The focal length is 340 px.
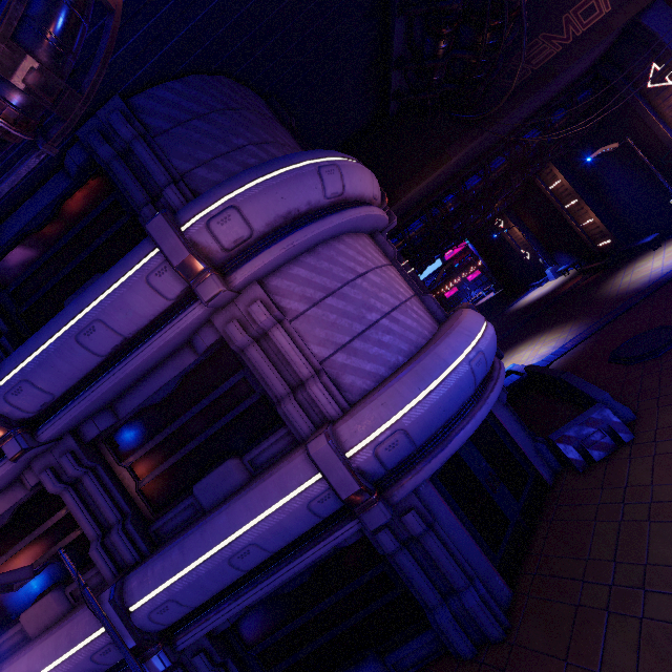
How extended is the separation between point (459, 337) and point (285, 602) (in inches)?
253

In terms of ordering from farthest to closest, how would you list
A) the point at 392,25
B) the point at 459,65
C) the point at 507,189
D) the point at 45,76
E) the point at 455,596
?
the point at 507,189 → the point at 459,65 → the point at 392,25 → the point at 455,596 → the point at 45,76

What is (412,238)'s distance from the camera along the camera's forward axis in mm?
17750

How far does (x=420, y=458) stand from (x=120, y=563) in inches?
252

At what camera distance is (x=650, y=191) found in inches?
712

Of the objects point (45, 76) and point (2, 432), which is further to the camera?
point (2, 432)

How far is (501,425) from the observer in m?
8.29

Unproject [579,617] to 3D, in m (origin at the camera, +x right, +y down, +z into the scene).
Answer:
(3.85, 4.46, 5.32)

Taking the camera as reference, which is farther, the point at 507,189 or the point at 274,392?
the point at 507,189

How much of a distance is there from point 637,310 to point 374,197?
40.6ft

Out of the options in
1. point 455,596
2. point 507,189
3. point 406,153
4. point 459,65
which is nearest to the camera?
point 455,596

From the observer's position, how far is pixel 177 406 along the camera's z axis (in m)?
7.12

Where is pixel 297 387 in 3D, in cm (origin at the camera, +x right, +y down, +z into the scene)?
(-74, 100, 645)

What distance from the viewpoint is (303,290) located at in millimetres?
6668

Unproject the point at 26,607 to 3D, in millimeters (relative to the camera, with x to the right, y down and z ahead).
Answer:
(-7017, 6160, 7625)

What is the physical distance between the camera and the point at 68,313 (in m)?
6.02

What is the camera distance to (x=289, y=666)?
22.6ft

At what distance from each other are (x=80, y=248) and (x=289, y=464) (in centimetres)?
653

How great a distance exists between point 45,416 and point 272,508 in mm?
4890

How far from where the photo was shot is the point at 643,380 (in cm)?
938

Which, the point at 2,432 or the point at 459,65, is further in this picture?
the point at 459,65

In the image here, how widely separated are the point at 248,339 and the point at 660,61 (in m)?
19.8

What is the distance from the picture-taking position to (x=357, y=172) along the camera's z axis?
7.30m
